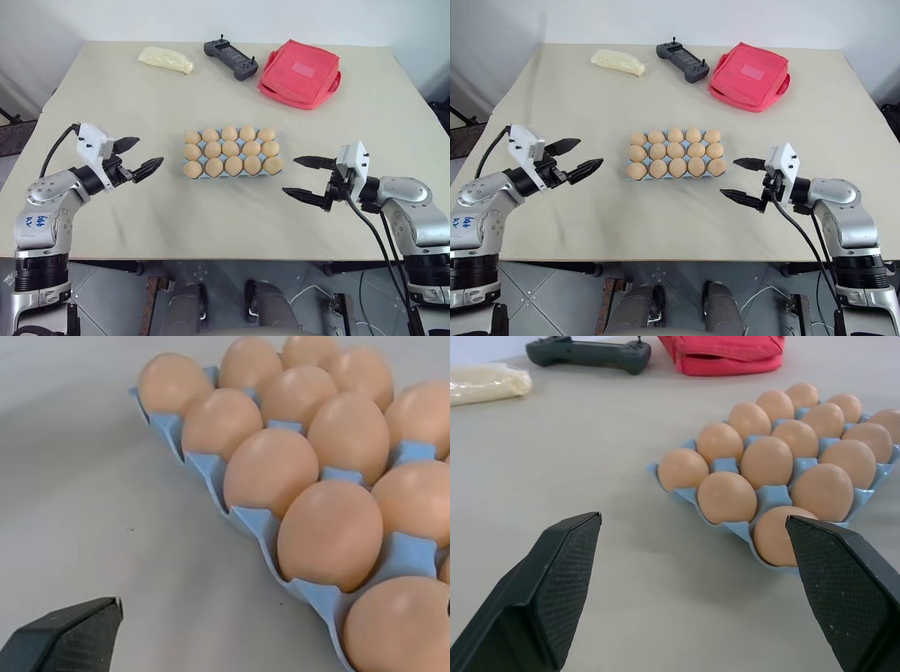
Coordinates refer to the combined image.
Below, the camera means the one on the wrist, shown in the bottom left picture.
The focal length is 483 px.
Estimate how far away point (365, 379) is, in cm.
26.8
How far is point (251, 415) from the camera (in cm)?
23.7
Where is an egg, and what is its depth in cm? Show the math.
Position in the image: (328, 532)
Edge pixels: (319, 584), (342, 481)
Span in the image = √((342 − 319)² + (584 − 481)²) = 106 px
True span ≈ 4.1 cm
Distance from the camera = focal length × true span ÷ span in the image = 483 × 4.1 ÷ 106 = 18.7 cm
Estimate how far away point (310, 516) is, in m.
0.181
